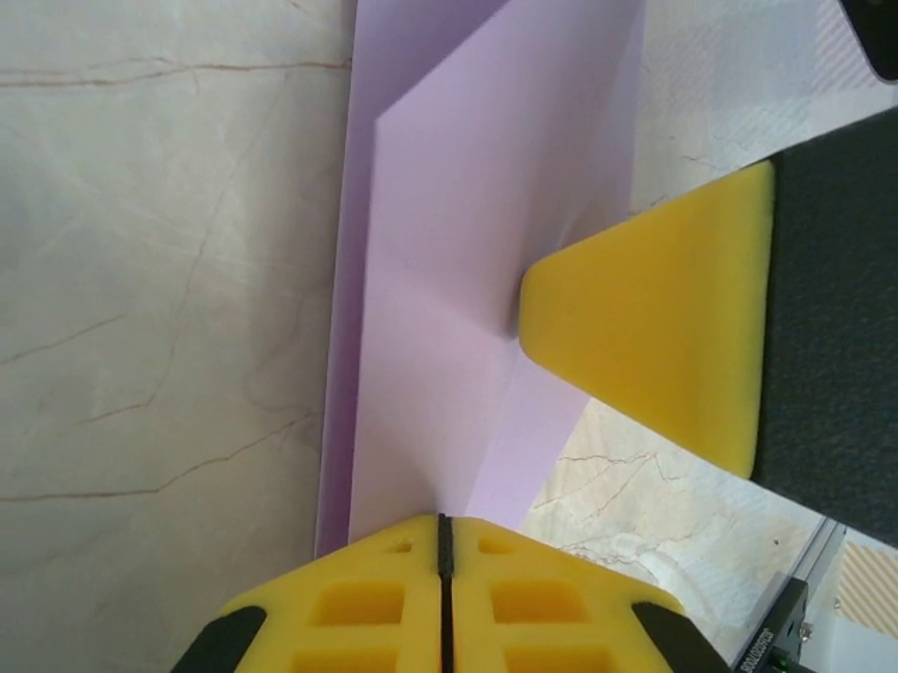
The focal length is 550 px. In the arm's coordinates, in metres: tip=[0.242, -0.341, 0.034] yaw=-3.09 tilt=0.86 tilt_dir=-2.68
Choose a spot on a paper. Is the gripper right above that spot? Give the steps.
Paper: pixel (494, 108)
Where the gripper would land: (389, 519)
Gap right in the picture ≈ 0.029 m
Gap up in the picture ≈ 0.078 m
Picture right, in the arm's axes = (cos(yaw), sin(yaw)) = (cos(-3.09), sin(-3.09)) = (-0.999, -0.052)
Picture up, in the arm's axes = (-sin(yaw), cos(yaw)) = (0.052, -0.999)
Move = gap right · picture right + gap up · picture up = 0.029 · (-0.999, -0.052) + 0.078 · (0.052, -0.999) = (-0.025, -0.079) m
Target = tip + move = (0.242, -0.341) + (-0.025, -0.079) = (0.217, -0.420) m
Distance to move = √((-0.025)² + (-0.079)²) = 0.083 m
Lined up (within 0.02 m)? 0.083 ≥ 0.02, so no
